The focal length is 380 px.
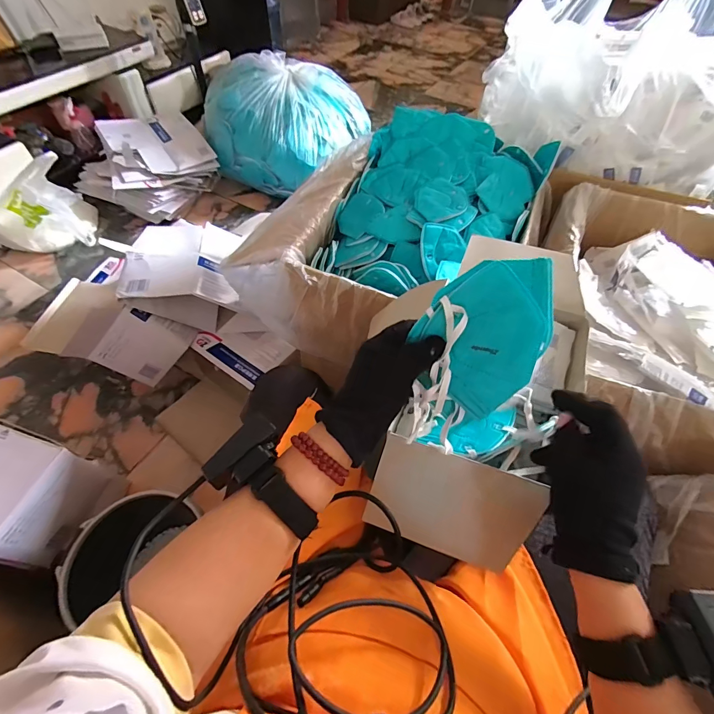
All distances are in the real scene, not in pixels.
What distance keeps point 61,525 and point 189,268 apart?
24.53 inches

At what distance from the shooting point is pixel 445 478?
0.421 metres

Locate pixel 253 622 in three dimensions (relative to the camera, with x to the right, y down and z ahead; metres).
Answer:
(-0.094, 0.243, 0.347)

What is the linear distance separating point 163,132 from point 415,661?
1.929 m

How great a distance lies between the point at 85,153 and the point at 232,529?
7.007ft

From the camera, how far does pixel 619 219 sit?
2.832ft

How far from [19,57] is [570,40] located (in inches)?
82.96

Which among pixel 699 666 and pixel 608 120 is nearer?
pixel 699 666

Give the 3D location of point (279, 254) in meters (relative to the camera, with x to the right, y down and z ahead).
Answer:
(-0.149, -0.197, 0.726)

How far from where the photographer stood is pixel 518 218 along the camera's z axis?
0.778 metres

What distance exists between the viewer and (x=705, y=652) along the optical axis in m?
0.256

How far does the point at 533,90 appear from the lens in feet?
2.586

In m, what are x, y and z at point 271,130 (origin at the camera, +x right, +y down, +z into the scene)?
(-0.343, -0.907, 1.513)

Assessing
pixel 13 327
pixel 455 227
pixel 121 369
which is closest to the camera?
pixel 455 227

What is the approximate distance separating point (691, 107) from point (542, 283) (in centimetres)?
78.1

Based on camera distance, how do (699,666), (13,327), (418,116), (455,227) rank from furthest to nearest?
(13,327)
(418,116)
(455,227)
(699,666)

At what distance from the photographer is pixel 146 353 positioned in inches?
39.97

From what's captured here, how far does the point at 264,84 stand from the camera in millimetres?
1533

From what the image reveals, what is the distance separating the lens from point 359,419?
1.135 ft

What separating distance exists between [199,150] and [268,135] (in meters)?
0.305

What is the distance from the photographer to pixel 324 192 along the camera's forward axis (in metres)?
0.840

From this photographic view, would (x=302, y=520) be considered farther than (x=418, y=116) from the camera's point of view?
No

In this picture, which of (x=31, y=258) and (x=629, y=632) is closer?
(x=629, y=632)
